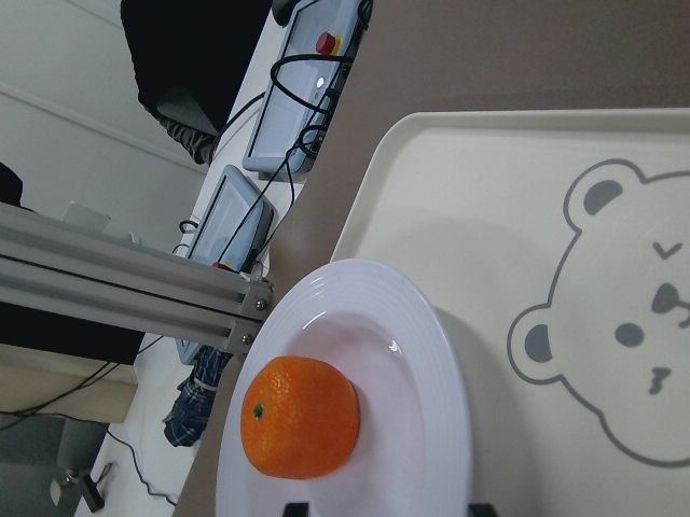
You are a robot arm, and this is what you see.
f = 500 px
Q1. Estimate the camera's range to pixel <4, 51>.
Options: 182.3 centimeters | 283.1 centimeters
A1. 182.3 centimeters

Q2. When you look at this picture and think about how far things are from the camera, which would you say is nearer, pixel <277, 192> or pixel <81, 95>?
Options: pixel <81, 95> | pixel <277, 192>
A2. pixel <277, 192>

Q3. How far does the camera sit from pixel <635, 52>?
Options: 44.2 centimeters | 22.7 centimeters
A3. 22.7 centimeters

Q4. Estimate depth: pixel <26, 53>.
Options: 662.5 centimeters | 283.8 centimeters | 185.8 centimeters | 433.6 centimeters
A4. 185.8 centimeters

